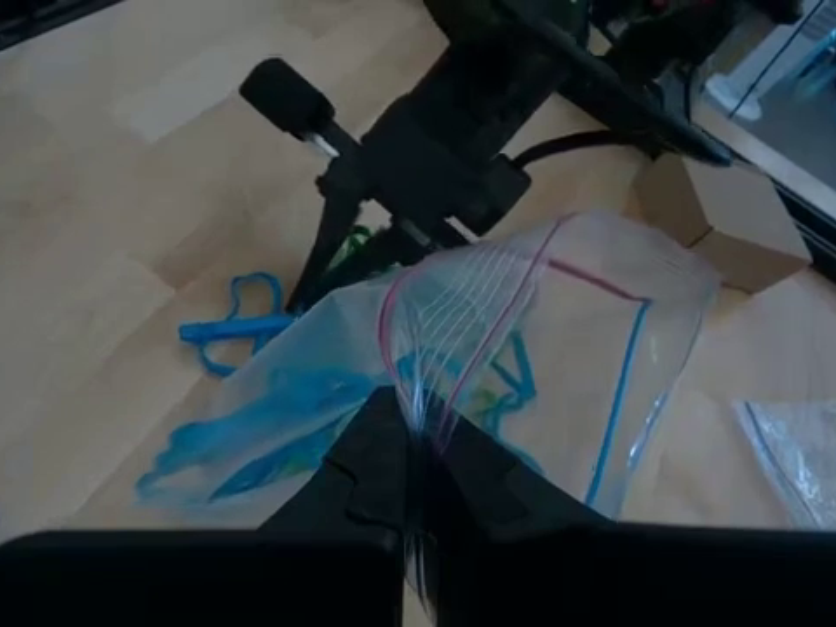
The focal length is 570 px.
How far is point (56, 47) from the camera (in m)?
0.38
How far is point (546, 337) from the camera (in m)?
0.38
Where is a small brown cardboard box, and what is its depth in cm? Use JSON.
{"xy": [713, 206], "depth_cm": 45.3}
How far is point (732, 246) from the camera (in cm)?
44.7
